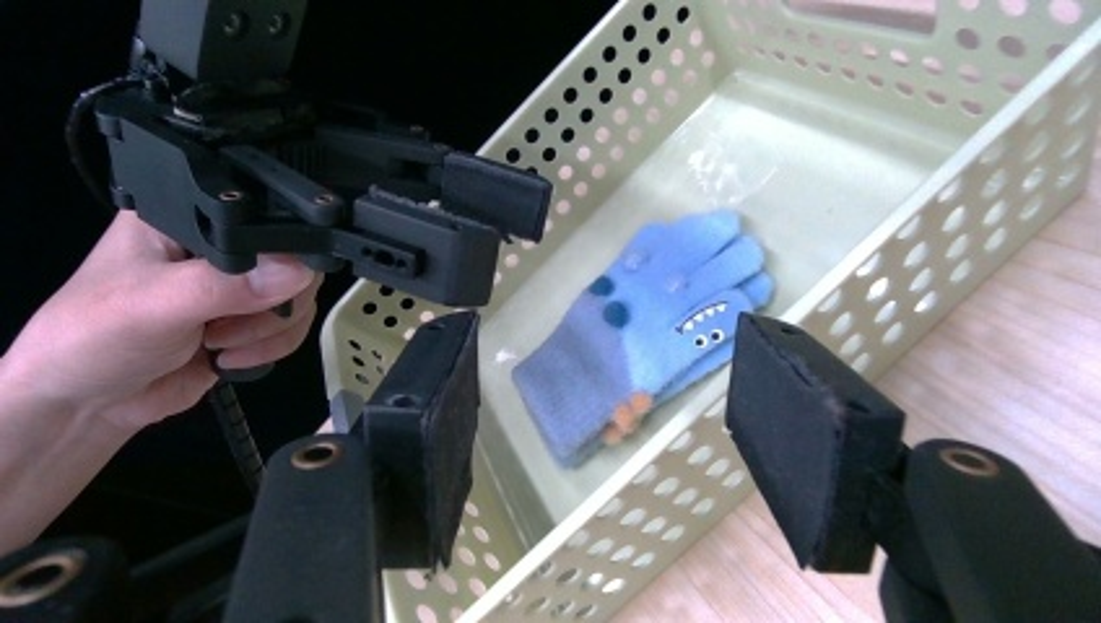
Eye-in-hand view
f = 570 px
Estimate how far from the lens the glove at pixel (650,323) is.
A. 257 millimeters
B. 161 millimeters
A.
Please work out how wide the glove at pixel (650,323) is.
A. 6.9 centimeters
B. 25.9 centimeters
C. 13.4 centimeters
A.
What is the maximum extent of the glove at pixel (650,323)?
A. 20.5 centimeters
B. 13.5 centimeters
B.
